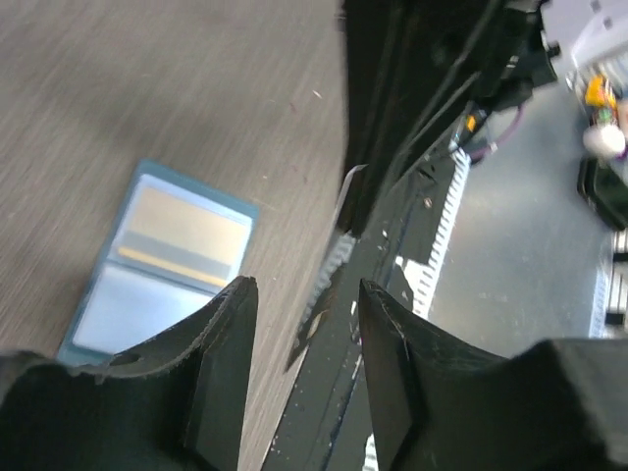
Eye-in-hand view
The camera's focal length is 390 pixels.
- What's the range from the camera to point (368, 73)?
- ~0.125 metres
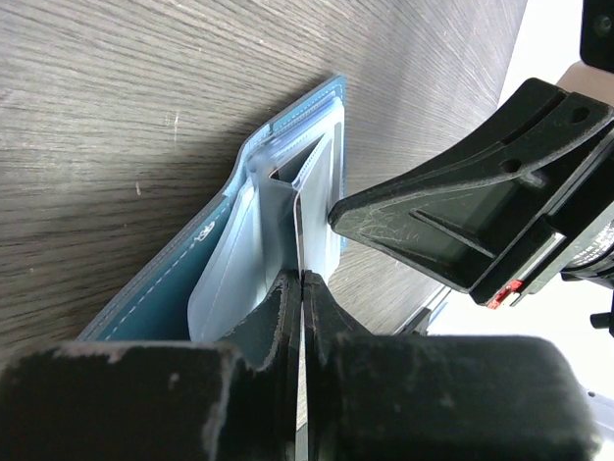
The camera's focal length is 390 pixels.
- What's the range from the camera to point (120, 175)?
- ~0.103 metres
